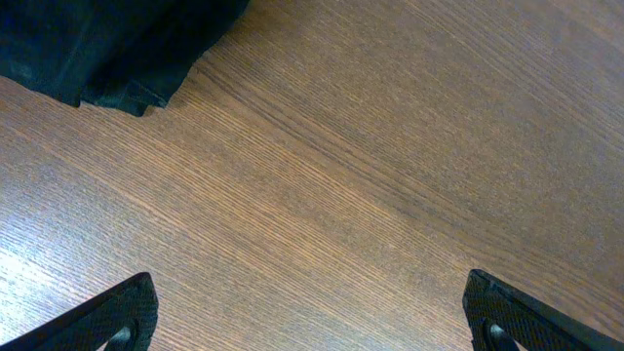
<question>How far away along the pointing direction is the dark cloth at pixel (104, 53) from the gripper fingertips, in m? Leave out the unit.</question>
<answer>0.116</answer>
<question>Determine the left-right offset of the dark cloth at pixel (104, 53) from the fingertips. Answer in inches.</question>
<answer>4.5 to the left</answer>
